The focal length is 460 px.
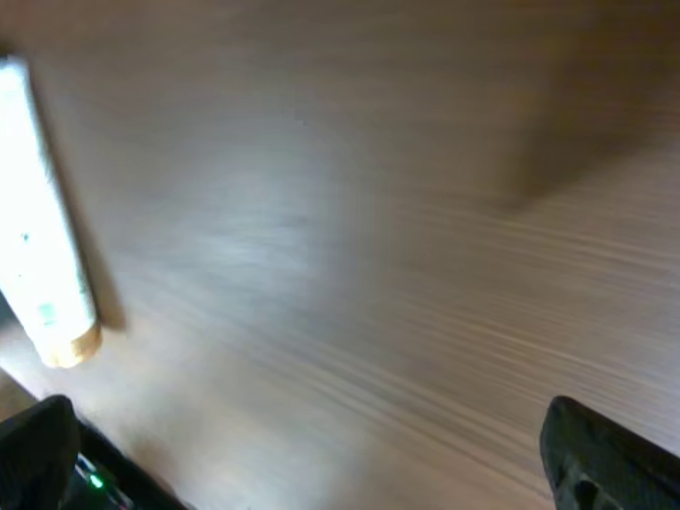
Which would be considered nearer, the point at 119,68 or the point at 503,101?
the point at 503,101

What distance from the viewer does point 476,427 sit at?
180 mm

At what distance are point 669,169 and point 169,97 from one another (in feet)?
0.57

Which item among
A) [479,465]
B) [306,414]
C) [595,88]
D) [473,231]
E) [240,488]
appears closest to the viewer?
[595,88]

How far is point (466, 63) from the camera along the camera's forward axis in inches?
4.68

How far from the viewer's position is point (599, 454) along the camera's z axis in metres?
0.08

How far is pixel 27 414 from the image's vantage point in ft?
0.26

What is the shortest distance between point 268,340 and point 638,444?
0.18 m

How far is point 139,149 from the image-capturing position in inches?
8.60

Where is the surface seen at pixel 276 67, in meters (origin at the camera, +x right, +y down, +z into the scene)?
(-0.021, -0.062, 0.151)

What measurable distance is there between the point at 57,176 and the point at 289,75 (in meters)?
0.22

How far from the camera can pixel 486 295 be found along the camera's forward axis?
5.85 inches

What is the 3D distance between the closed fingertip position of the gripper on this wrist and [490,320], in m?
0.08

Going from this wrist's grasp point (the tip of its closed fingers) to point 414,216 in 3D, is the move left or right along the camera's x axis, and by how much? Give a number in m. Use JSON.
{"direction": "right", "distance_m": 0.031}

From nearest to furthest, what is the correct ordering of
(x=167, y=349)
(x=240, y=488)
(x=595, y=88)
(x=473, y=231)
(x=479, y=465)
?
(x=595, y=88)
(x=473, y=231)
(x=479, y=465)
(x=167, y=349)
(x=240, y=488)

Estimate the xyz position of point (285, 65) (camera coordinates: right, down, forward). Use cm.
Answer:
(-1.8, -6.2, 14.9)

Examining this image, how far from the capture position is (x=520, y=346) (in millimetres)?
151

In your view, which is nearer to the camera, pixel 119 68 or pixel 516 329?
pixel 516 329

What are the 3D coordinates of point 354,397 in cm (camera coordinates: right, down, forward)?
(0.6, 6.6, 21.5)

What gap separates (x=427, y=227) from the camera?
14.9 centimetres

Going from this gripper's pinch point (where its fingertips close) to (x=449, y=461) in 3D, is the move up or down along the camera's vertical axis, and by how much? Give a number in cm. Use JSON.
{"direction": "down", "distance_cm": 5.3}

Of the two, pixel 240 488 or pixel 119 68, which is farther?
pixel 240 488

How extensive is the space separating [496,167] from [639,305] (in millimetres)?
51

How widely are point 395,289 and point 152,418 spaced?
34.1 centimetres

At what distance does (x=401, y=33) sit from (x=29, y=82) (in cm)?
23.9

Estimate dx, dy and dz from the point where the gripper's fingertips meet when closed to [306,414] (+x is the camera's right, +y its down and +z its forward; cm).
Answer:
(-1.0, 5.1, 15.3)

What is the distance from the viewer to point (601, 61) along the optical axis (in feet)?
0.34
